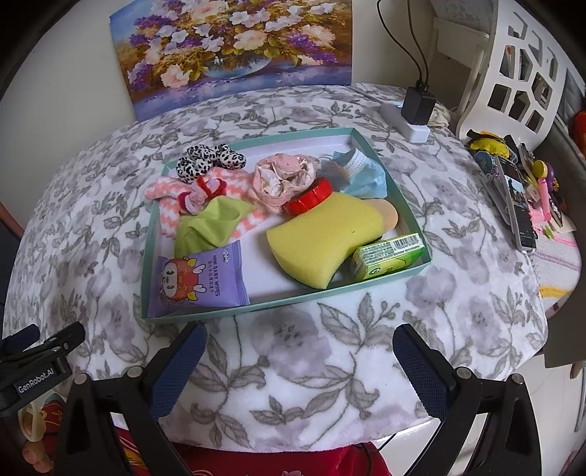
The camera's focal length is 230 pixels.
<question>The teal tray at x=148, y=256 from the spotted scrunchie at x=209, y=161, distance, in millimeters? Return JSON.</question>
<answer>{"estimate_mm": 126}</answer>
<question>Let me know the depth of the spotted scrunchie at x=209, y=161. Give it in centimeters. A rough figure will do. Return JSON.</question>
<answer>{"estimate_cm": 22}</answer>
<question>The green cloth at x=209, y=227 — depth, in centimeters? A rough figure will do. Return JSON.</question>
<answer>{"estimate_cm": 20}</answer>
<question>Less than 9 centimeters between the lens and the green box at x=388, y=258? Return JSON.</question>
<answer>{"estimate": false}</answer>
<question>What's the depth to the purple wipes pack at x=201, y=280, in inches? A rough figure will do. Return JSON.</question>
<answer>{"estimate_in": 7}</answer>
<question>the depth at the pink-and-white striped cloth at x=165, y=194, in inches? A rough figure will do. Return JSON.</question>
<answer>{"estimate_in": 9}</answer>
